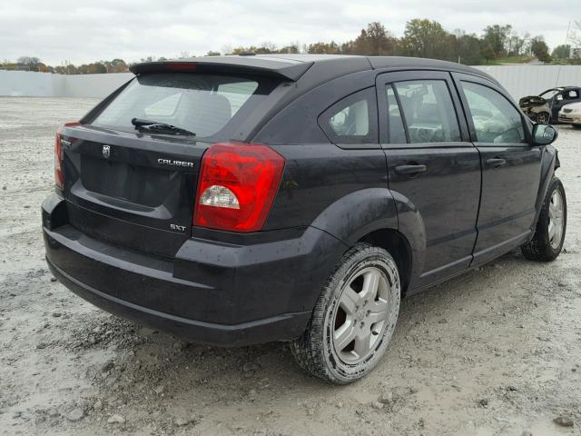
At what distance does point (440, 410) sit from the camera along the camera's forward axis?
286 centimetres

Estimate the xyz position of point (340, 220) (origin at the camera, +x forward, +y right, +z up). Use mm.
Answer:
(2734, 243, -11)

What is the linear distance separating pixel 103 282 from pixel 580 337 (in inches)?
117

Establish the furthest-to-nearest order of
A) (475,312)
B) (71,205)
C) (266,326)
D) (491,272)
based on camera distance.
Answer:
(491,272) > (475,312) > (71,205) > (266,326)

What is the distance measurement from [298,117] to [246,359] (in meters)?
1.50

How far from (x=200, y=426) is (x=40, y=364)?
115cm

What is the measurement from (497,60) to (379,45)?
15.0 m

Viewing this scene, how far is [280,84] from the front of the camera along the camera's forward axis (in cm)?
274

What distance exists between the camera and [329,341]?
289cm

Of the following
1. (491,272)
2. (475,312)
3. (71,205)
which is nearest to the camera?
(71,205)

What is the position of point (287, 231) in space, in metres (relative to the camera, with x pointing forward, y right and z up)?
(2.56, -0.01, -0.06)

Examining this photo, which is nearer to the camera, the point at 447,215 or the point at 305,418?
the point at 305,418

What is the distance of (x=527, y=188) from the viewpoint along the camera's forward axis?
4402 mm

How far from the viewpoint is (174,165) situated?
8.41ft

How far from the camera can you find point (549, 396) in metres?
2.97

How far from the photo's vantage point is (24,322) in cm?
380

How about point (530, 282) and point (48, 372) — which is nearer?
point (48, 372)

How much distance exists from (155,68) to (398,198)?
1.54 metres

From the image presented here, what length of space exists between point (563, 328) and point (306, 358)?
1.97m

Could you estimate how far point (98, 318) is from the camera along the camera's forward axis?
3867 mm

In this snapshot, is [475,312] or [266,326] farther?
[475,312]

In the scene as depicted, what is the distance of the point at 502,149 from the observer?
3998 millimetres

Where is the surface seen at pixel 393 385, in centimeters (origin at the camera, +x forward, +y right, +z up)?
(309, 56, -91)
